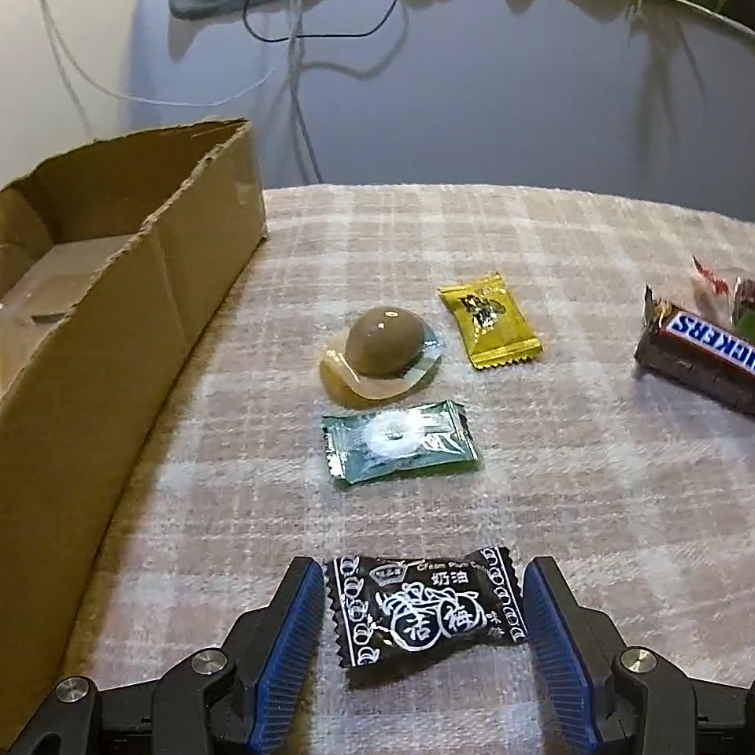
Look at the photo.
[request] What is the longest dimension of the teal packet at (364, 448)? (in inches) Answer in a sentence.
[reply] At its longest, the teal packet at (364, 448) measures roughly 1.8 inches.
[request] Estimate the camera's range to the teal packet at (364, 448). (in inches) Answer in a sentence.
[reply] In this image, the depth of the teal packet at (364, 448) is roughly 5.6 inches.
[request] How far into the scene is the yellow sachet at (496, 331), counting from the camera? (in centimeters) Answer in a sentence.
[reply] Along the camera's viewing axis, the yellow sachet at (496, 331) is 17.6 centimeters out.
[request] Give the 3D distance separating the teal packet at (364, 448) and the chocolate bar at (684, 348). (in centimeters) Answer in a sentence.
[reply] The teal packet at (364, 448) and the chocolate bar at (684, 348) are 12.4 centimeters apart.
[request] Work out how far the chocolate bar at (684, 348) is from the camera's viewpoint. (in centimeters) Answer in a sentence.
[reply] The distance from the camera to the chocolate bar at (684, 348) is 16.3 centimeters.
